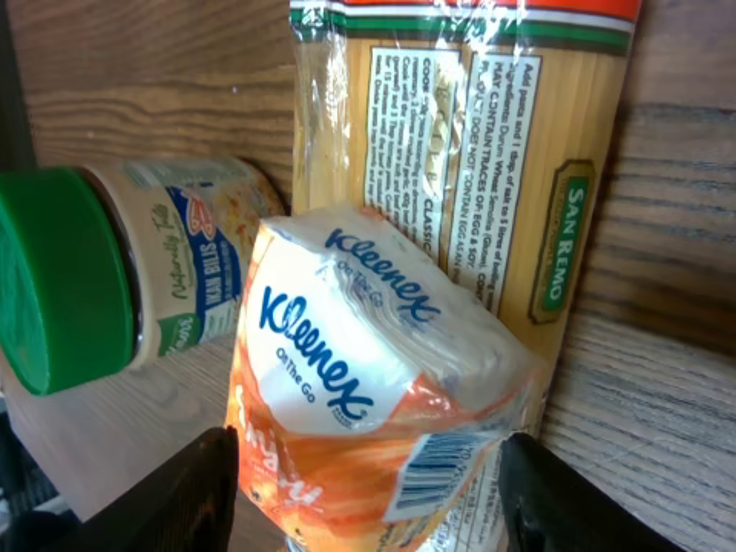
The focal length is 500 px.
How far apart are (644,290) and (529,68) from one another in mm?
56

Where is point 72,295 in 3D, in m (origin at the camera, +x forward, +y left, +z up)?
(0.127, 0.075, -0.005)

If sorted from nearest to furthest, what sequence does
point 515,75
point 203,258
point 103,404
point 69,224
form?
point 515,75 < point 69,224 < point 203,258 < point 103,404

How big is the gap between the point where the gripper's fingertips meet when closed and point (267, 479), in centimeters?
2.3

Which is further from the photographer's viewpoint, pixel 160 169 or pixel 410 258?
pixel 160 169

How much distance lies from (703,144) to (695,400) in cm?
5.4

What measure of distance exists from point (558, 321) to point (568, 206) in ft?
0.086

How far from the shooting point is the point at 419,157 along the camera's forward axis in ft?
0.318

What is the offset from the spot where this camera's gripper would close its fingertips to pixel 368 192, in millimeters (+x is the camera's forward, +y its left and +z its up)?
(11, 0, 52)

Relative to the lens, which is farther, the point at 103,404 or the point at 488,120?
the point at 103,404

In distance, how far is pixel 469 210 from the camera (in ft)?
0.313

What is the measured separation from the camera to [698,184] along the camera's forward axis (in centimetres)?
9.8

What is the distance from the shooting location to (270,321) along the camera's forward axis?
92 mm

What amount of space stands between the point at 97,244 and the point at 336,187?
69 millimetres

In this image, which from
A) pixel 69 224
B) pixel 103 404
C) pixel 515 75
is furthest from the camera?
pixel 103 404

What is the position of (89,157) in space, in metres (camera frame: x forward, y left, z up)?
(0.285, 0.161, 0.069)

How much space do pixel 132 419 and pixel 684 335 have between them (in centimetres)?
33.5

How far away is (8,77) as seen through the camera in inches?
13.09

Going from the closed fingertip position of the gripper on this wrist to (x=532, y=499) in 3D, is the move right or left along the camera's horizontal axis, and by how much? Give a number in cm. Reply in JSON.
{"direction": "right", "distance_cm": 2.5}

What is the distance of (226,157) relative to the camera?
0.600 feet

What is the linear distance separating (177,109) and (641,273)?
192mm

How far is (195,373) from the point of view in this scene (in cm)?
25.9

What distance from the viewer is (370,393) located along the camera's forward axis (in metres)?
0.082

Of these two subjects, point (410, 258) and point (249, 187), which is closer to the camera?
point (410, 258)

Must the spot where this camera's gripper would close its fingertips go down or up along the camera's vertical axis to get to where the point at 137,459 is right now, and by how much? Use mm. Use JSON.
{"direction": "down", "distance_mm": 93}

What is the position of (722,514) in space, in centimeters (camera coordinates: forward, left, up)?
(10.8, -7.8, -5.2)

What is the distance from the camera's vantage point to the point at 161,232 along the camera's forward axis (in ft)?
0.470
